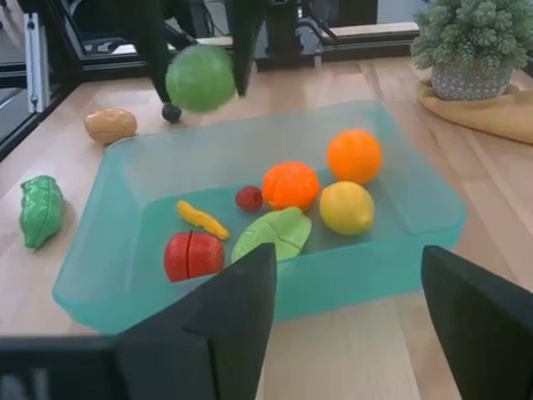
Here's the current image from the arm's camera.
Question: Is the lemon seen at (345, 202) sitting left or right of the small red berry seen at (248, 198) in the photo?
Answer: Right.

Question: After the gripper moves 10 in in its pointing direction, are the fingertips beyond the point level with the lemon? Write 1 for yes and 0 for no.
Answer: 1

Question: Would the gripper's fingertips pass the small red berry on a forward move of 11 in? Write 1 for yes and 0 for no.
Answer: 1

